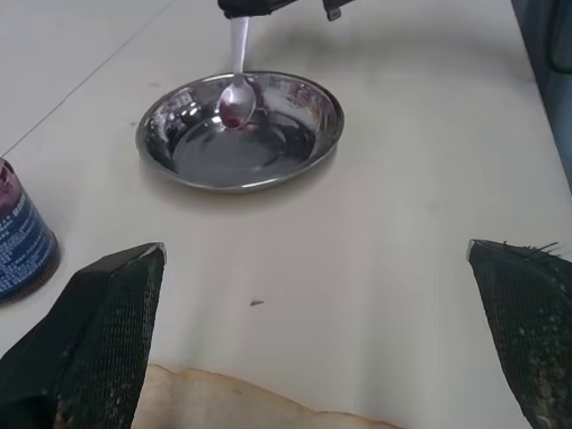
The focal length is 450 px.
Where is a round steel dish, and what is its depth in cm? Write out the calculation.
Pixel: (293, 132)
Edge pixels: (137, 132), (341, 132)
Span in the image = 341 - 137 = 204 px
Real span: about 13.6 cm
Depth = focal length * real span / span in the image = 450 * 13.6 / 204 = 30.0 cm
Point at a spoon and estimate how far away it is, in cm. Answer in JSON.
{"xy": [238, 101], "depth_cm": 32.3}
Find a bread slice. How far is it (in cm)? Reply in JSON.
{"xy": [195, 413], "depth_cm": 17.2}
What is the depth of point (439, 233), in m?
0.247
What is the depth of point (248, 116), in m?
0.322
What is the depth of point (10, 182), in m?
0.213
